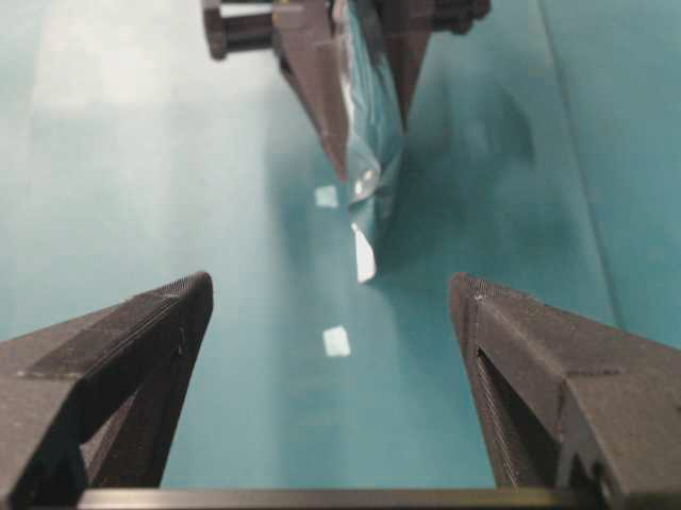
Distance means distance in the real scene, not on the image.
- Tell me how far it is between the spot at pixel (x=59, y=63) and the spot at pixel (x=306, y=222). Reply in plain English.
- The straight-line distance between the spot at pixel (x=59, y=63) and the spot at pixel (x=306, y=222) is 19.6 cm.
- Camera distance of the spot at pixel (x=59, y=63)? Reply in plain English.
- The estimated depth of the spot at pixel (x=59, y=63) from the camera is 44.1 cm.
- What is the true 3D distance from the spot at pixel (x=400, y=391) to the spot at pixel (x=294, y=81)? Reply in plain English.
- distance from the spot at pixel (x=400, y=391) to the spot at pixel (x=294, y=81) is roughly 16.9 cm
